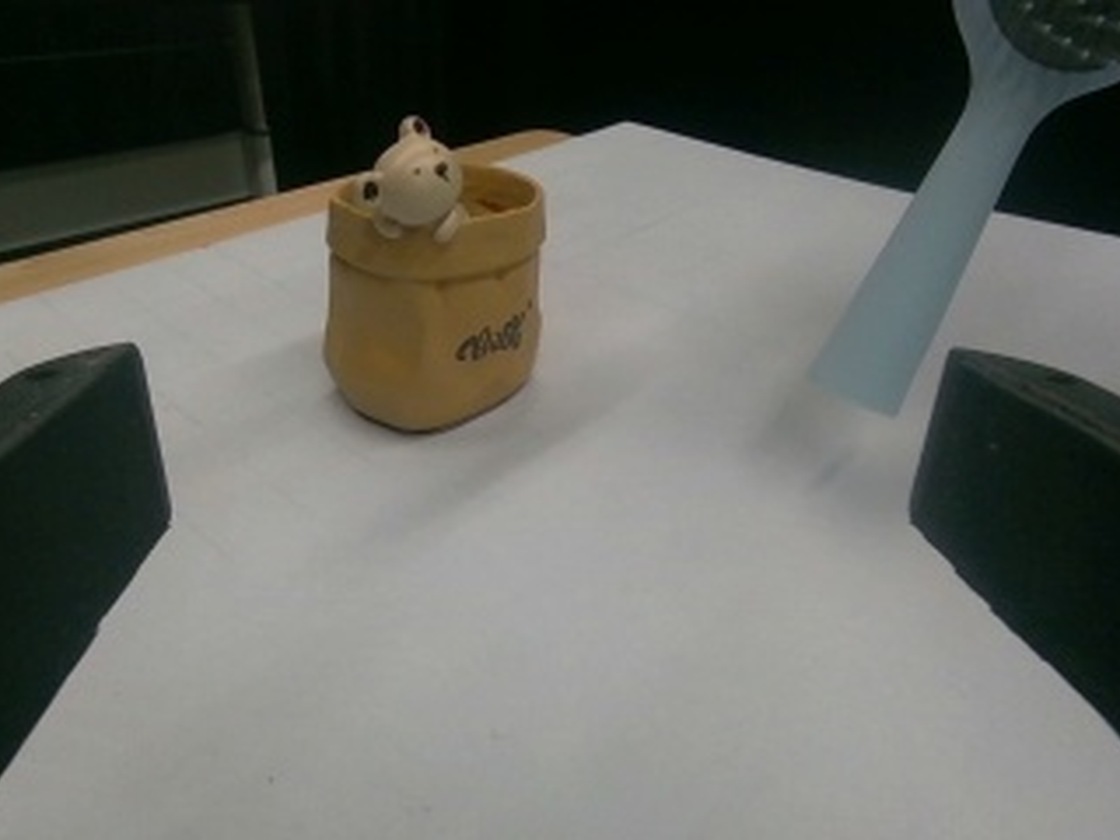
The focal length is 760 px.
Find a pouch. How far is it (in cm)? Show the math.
Location: (435, 306)
Edge pixels: (430, 432), (438, 142)
Size in pixels = √((438 - 430)² + (432 - 142)²) = 290 px
True size ≈ 9.9 cm
Depth = focal length × true size / size in pixels = 760 × 9.9 / 290 = 25.9 cm
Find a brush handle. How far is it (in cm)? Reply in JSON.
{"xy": [925, 264], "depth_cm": 23.5}
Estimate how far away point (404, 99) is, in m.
2.096
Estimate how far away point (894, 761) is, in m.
0.178
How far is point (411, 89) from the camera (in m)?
2.091
